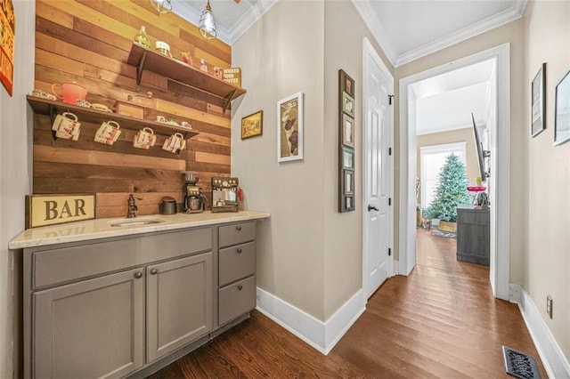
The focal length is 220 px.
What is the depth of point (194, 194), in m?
1.959
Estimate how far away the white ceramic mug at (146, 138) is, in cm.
168.7
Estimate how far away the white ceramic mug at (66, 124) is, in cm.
135.7
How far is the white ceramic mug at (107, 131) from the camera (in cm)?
152.5
